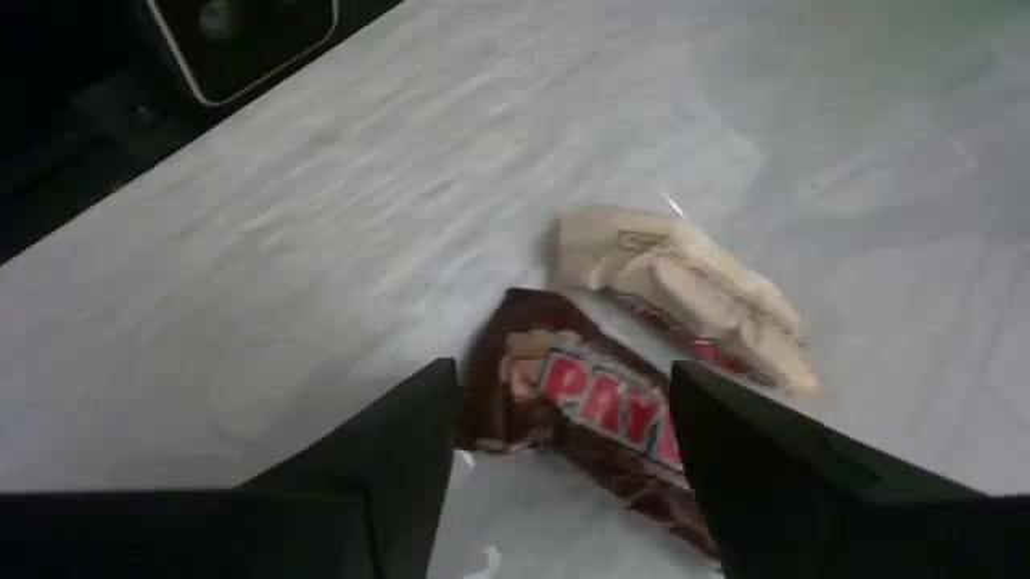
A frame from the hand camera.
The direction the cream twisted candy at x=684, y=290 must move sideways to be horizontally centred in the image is left.
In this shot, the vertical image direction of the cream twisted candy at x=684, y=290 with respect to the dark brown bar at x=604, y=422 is up.
